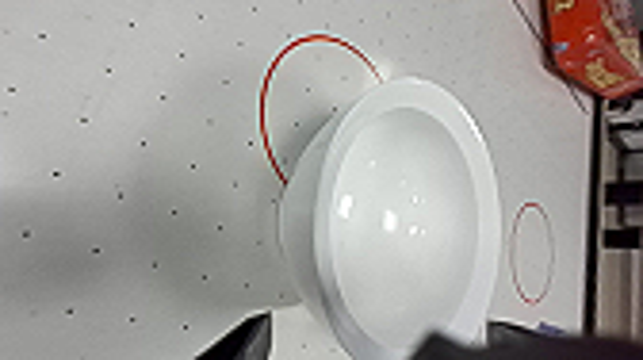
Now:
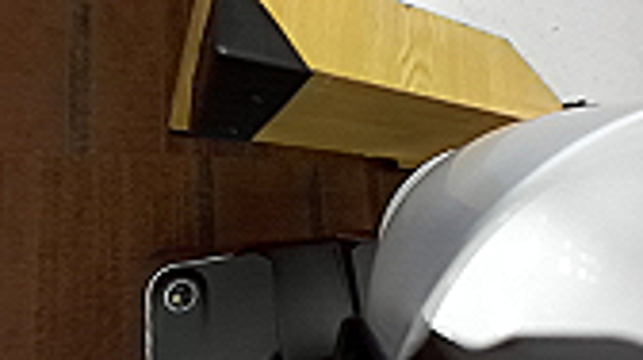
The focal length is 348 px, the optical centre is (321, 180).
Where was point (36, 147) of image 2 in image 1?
out of view
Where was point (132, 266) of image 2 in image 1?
out of view
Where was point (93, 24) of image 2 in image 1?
out of view
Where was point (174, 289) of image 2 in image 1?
out of view
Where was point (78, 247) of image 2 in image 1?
out of view
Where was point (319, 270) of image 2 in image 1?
out of view
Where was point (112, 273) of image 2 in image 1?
out of view
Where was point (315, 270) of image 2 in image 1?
out of view
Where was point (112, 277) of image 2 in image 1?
out of view
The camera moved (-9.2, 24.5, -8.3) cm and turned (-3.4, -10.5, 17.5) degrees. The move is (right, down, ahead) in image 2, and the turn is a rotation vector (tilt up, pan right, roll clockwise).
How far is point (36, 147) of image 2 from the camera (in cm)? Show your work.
Match in image 1: out of view, so can't triangulate
Depth ≈ 79.4 cm
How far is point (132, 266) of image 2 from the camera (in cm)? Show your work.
Match in image 1: out of view, so can't triangulate
Depth ≈ 83.5 cm
